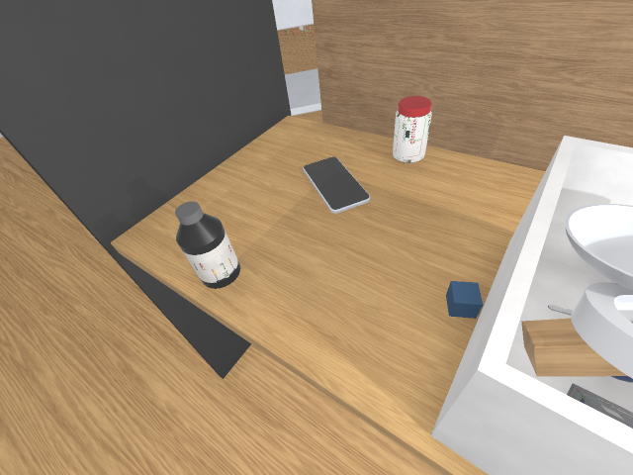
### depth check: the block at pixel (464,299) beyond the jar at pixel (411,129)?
no

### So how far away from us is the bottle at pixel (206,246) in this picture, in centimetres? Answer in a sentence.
It's about 39.6 cm away.

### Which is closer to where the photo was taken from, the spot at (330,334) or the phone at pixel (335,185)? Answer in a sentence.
That would be the spot at (330,334).

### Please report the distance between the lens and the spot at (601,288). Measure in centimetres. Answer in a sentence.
The depth is 25.0 cm.

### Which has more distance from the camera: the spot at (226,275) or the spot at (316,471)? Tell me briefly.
Probably the spot at (316,471).

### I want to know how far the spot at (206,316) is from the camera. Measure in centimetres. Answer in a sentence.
That's 83.4 cm.

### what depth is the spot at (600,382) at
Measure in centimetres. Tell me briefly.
Around 31.9 cm.

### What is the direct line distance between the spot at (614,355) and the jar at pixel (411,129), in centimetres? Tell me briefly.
Best guess: 45.2 cm.

